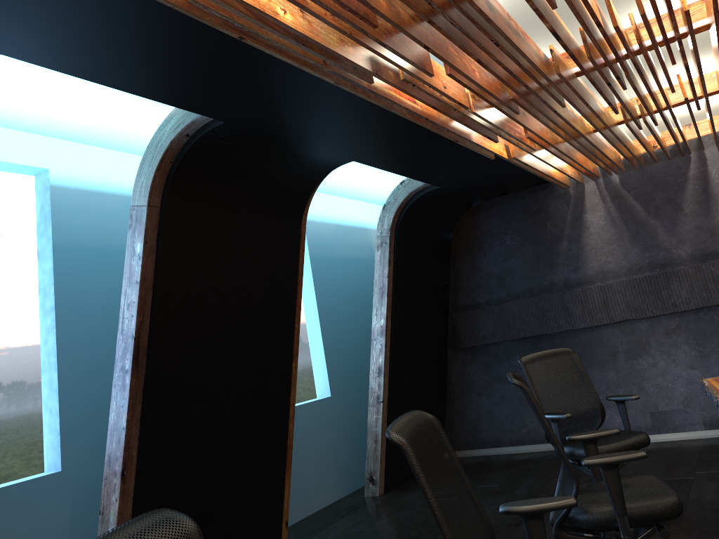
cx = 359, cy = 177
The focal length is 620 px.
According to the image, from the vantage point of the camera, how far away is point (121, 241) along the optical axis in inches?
208

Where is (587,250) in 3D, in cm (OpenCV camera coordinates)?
(270, 87, 730)

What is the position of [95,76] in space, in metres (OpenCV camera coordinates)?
(-1.34, -0.51, 3.12)

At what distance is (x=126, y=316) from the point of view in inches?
159

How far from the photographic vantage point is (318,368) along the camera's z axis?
721cm

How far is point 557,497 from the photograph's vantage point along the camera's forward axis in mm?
2378

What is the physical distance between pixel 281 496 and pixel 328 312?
8.53ft

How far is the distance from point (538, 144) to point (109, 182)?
3742mm

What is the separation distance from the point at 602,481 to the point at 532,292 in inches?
169

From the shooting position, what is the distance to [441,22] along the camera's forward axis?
3.03 m

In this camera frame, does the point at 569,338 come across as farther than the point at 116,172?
Yes

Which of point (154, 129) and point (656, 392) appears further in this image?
point (656, 392)

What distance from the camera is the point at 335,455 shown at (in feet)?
22.4

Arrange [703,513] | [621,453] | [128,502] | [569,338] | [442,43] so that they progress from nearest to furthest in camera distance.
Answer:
1. [621,453]
2. [442,43]
3. [128,502]
4. [703,513]
5. [569,338]

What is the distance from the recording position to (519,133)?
5152 mm

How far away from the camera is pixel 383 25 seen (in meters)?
3.10

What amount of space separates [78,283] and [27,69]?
69.2 inches

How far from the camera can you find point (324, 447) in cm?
671

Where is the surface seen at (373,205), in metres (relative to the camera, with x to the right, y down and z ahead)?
(0.21, 0.42, 9.25)

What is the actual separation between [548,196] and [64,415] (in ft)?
18.7

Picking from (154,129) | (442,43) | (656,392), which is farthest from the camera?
(656,392)

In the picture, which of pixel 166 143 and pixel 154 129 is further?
pixel 154 129

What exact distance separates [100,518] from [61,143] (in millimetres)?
2819
